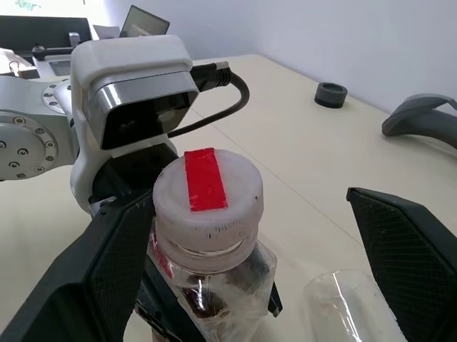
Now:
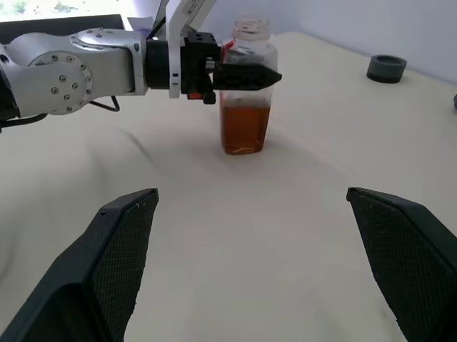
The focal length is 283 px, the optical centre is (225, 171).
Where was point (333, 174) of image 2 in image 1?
[276, 192]
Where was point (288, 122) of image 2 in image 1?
[240, 141]
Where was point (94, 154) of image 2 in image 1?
hidden
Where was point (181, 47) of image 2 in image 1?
moved
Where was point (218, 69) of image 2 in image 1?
moved
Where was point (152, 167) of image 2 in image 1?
hidden
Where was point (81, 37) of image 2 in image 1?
moved
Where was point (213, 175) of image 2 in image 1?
hidden
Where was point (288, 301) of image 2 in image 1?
hidden
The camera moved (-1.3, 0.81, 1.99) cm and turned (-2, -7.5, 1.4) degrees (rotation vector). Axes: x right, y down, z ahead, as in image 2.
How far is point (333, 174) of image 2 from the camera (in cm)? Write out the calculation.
Match in image 1: (276, 192)
Lens distortion: small
Corrected for the turn = (276, 192) rotated by (2, 7.5, -1.4) degrees = (316, 181)
Parallax in x = 316 - 333 = -17 px
Pixels from centre = 316 - 225 = 91 px
Depth = (focal length × move right - pixels from centre × move ahead) / parallax = (283 × (-1.3) - 91 × 1.99) / (-17) = (-367.9 - 181.09) / (-17) = -548.99 / (-17) = 32.3 cm
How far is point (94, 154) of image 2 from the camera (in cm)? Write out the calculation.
Match in image 1: hidden, so can't triangulate
Depth ≈ 35.4 cm
